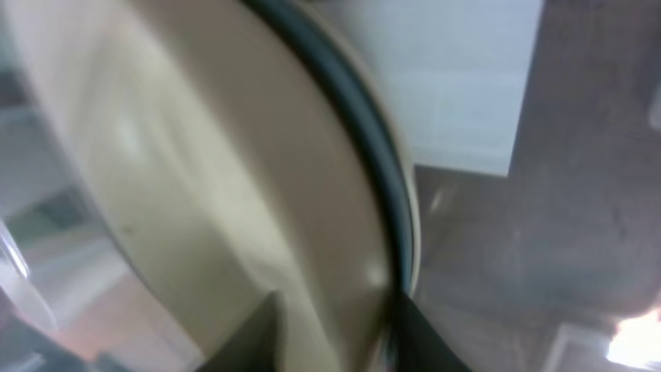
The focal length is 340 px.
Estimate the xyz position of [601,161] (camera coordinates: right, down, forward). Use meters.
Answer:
(0.108, -0.009, 0.131)

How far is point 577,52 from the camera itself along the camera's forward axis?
0.393 ft

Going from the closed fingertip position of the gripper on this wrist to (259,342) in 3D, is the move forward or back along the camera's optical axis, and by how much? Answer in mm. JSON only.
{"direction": "back", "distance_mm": 29}

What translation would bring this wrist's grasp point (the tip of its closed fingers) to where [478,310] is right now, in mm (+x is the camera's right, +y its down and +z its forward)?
(84, 35, 89)

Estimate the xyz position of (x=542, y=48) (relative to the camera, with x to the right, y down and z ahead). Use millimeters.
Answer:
(80, -51, 124)

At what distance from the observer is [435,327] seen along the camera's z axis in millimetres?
202

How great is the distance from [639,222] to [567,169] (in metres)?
0.03

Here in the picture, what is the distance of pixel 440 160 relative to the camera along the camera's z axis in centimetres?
15.8

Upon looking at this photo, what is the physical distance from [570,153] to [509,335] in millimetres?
107

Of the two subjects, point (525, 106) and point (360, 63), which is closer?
point (525, 106)

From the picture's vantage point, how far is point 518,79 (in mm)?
131

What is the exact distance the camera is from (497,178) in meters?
0.15

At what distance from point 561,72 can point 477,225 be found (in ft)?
0.25

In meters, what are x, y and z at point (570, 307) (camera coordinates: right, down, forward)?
(0.118, 0.060, 0.161)

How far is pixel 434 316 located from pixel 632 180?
120mm

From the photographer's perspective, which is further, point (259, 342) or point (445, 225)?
point (445, 225)

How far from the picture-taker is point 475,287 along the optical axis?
179 millimetres

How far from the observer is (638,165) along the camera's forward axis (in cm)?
12.6

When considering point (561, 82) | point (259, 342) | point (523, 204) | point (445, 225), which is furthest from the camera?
point (445, 225)

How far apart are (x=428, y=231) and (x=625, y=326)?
96 mm

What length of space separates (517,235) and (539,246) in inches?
0.41

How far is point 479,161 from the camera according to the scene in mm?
151

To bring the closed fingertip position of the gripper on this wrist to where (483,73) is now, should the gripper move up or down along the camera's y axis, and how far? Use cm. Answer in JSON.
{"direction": "up", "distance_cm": 8.0}

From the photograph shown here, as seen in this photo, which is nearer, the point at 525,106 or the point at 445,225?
the point at 525,106

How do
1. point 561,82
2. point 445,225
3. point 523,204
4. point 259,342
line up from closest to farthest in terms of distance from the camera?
1. point 259,342
2. point 561,82
3. point 523,204
4. point 445,225

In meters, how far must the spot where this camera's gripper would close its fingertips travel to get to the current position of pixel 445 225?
0.10

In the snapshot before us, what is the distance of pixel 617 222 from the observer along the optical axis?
0.450 ft
